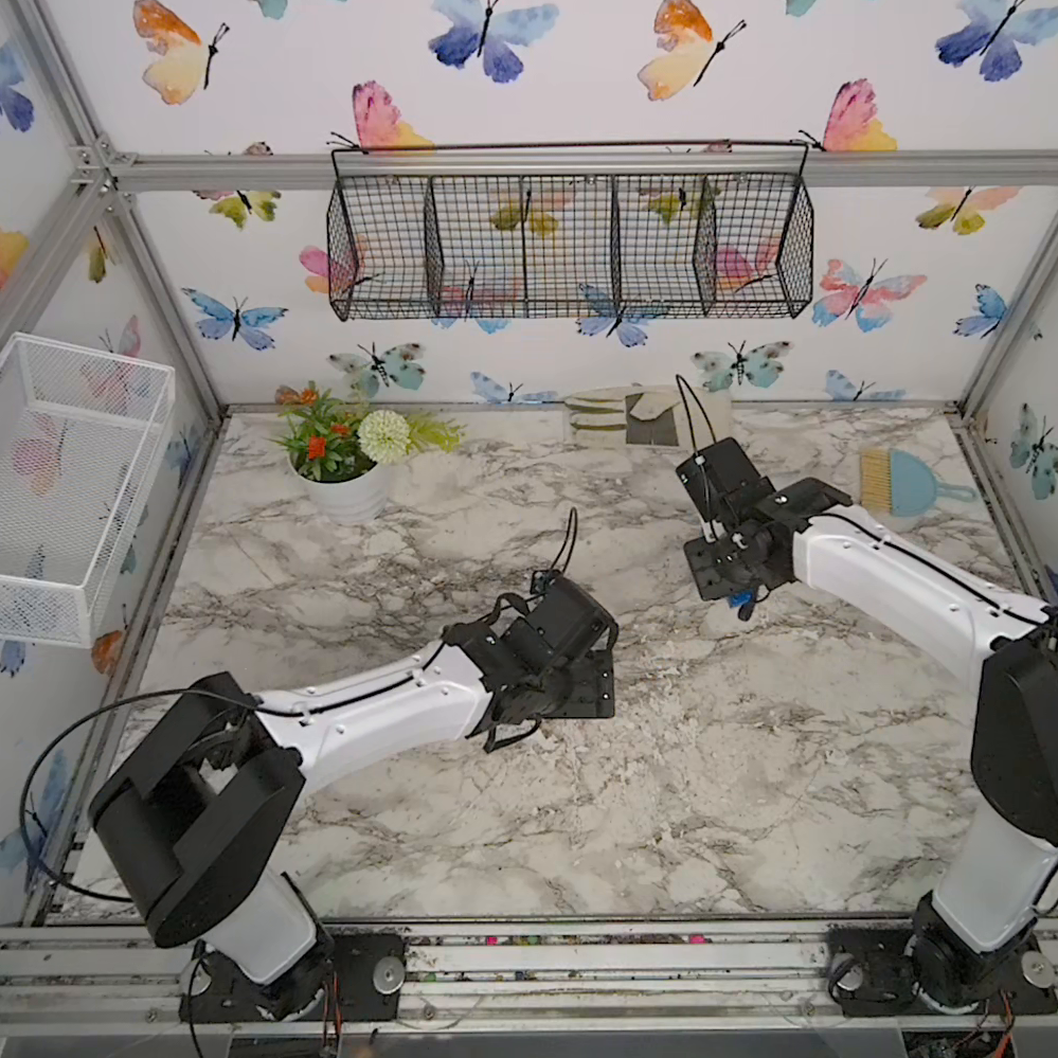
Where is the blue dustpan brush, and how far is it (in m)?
(893, 482), 1.138 m
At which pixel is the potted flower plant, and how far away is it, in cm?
(324, 438), 97.7 cm
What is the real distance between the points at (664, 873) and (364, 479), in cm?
56.6
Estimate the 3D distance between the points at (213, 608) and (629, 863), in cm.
59.4
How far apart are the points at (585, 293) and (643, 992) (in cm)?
83.6
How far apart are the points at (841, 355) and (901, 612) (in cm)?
72.3
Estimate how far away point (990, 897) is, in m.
0.599
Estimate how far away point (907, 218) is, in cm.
103.9
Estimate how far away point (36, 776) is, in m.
0.451
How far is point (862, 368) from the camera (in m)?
1.212
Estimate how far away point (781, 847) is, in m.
0.835
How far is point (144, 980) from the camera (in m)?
0.764
